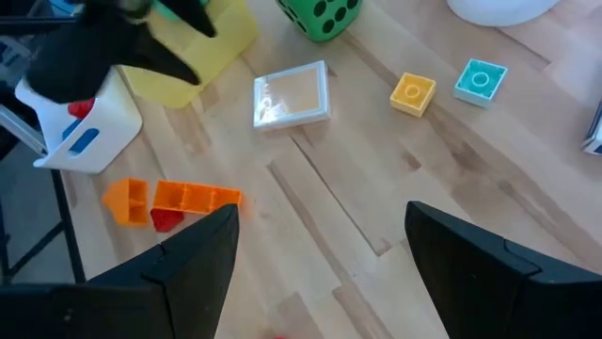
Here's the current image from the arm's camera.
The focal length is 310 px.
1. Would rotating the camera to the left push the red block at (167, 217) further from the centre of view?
no
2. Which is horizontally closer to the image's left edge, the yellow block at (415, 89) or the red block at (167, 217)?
the red block
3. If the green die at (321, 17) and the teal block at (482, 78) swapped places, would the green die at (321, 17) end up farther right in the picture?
yes
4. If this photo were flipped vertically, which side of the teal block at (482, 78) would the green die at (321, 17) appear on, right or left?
left
